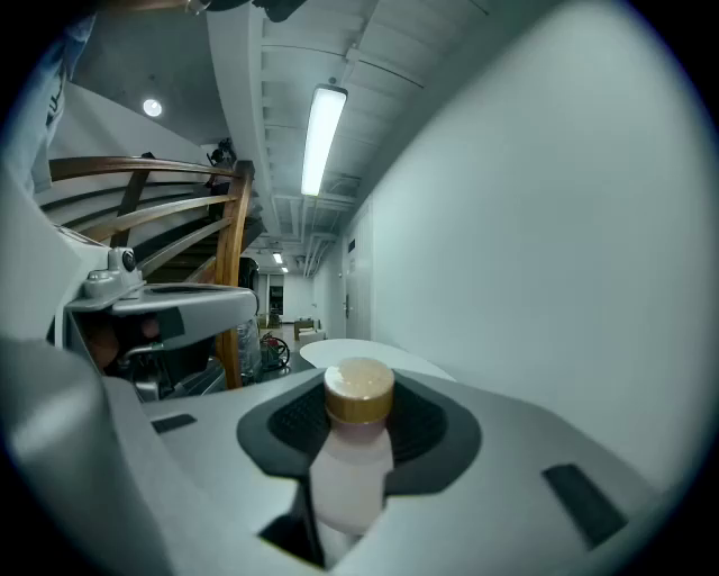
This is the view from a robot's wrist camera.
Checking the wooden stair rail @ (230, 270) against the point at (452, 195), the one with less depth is the point at (452, 195).
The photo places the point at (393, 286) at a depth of 76.9 cm.
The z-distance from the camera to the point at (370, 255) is 97.4 cm.
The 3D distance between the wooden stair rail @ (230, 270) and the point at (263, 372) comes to 118.8 cm.
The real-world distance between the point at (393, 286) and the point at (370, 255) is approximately 28.8 cm.
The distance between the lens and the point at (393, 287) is 76.9 cm.
